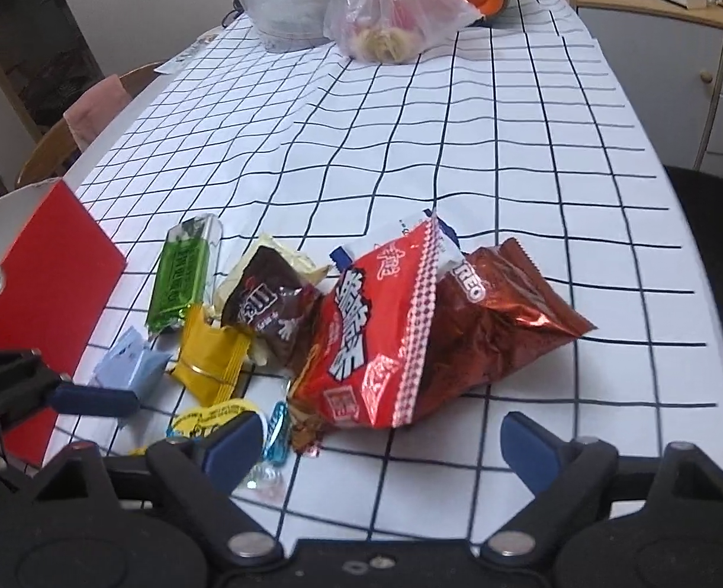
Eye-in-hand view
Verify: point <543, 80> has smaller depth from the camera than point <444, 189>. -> Nope.
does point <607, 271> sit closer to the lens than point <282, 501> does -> Nope.
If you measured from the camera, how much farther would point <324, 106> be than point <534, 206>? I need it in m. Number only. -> 0.165
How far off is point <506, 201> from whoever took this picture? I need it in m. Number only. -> 0.307
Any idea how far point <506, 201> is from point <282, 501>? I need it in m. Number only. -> 0.250
